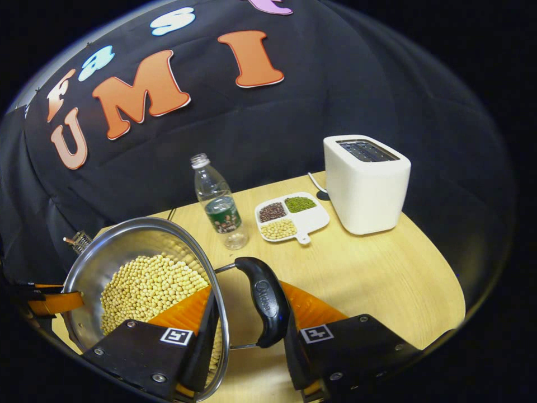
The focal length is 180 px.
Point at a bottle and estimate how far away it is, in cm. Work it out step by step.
Pixel: (213, 193)
Edges: (203, 209), (231, 194)
Span in pixels = sqrt((231 - 203)**2 + (209 - 194)**2) = 32 px
True span ~ 5.5 cm
Distance from the camera = focal length * true span / span in pixels = 180 * 5.5 / 32 = 30.9 cm
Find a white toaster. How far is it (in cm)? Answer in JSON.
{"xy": [366, 165], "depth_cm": 20.6}
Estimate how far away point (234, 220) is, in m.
0.319
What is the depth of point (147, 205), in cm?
67.0
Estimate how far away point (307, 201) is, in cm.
40.4
